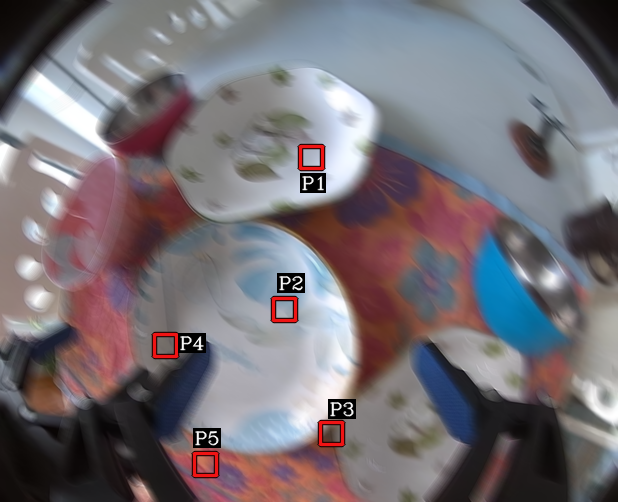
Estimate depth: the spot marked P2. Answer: about 19.8 cm
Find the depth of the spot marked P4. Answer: about 20.0 cm
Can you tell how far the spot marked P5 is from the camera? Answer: about 19.0 cm
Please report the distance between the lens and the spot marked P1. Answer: about 20.9 cm
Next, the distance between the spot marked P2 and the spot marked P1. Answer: about 14.4 cm
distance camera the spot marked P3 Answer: about 18.9 cm
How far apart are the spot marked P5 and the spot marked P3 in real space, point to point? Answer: about 15.9 cm
